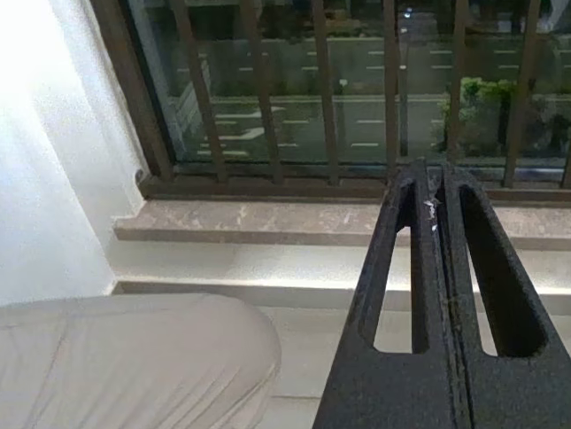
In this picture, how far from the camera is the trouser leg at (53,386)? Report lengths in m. about 0.55 metres
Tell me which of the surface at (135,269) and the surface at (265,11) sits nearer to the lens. the surface at (265,11)
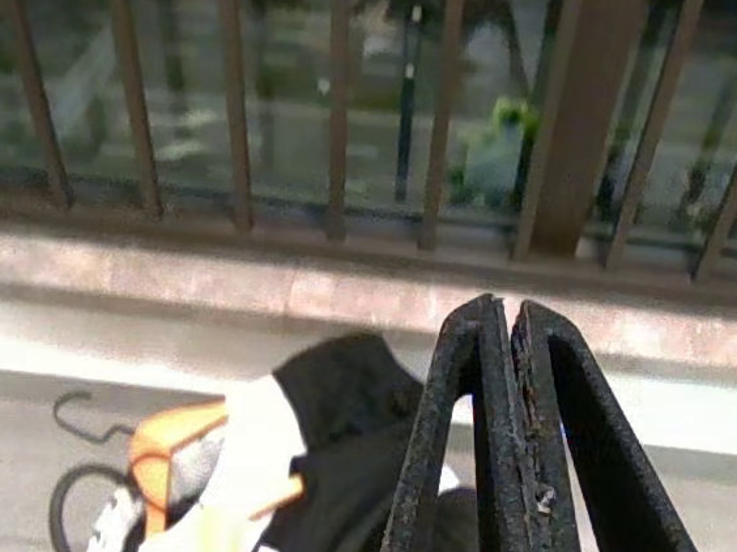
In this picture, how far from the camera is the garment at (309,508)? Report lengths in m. about 0.83 metres
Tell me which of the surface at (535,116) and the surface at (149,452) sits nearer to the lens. the surface at (149,452)
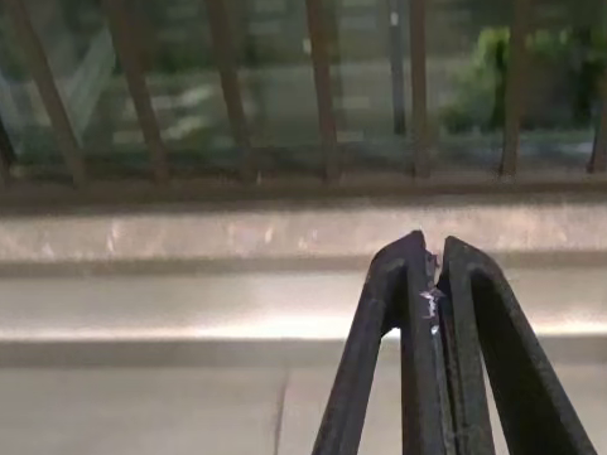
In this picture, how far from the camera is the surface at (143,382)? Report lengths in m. about 1.37 metres
